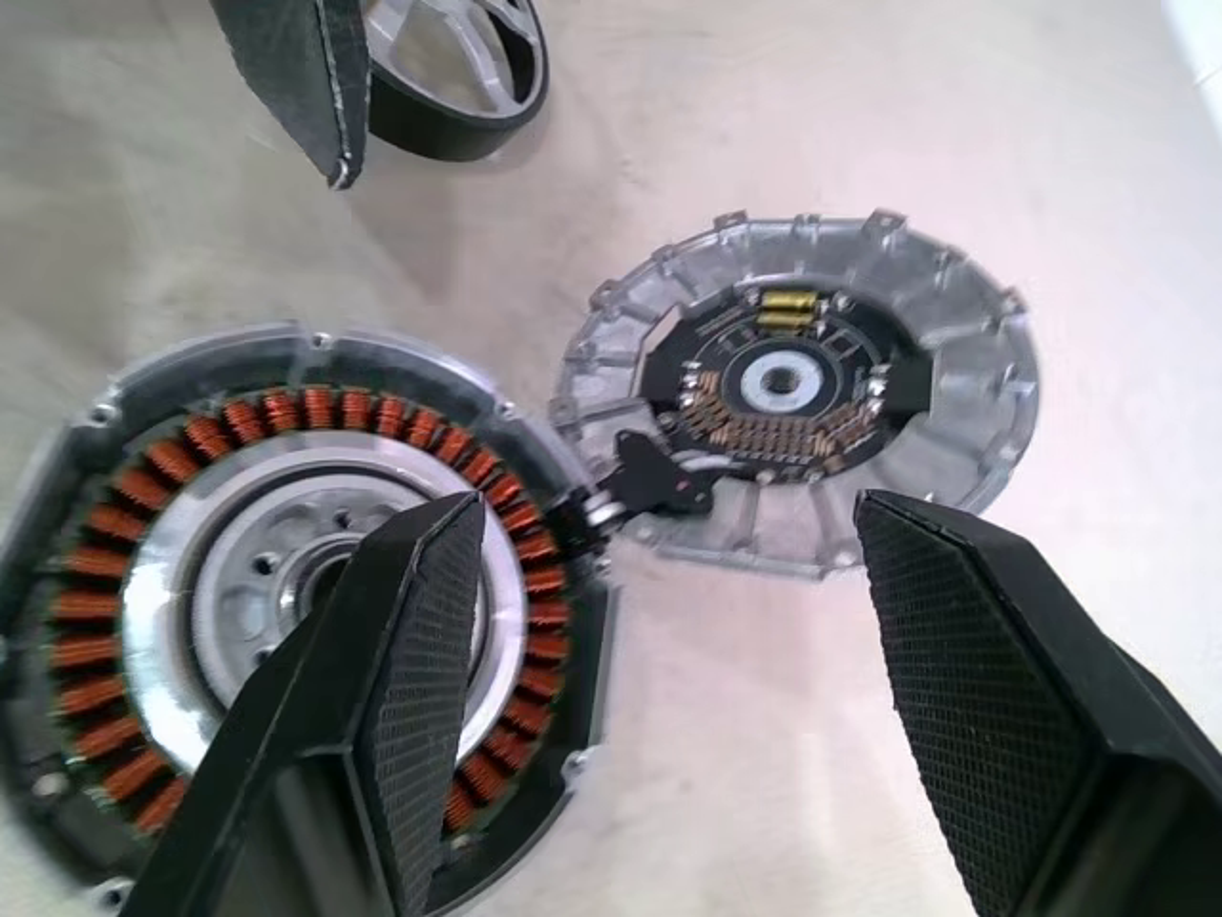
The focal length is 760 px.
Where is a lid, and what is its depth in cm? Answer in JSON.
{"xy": [808, 362], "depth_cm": 15.1}
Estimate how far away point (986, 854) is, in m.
0.07
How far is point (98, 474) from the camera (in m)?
0.12
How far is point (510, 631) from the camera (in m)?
0.13
